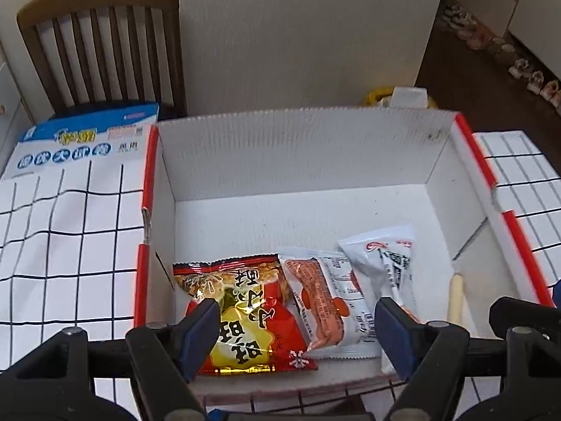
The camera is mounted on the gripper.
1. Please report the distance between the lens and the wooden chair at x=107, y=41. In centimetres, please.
Close to 83.9 centimetres.
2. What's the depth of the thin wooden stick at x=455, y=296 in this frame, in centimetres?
That's 33.2 centimetres.
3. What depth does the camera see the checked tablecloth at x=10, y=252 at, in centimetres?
I'd say 32.1 centimetres.
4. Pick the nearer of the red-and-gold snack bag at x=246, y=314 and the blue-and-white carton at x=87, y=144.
The red-and-gold snack bag, I think.
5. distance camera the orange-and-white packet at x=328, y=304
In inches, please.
I'd estimate 11.0 inches.
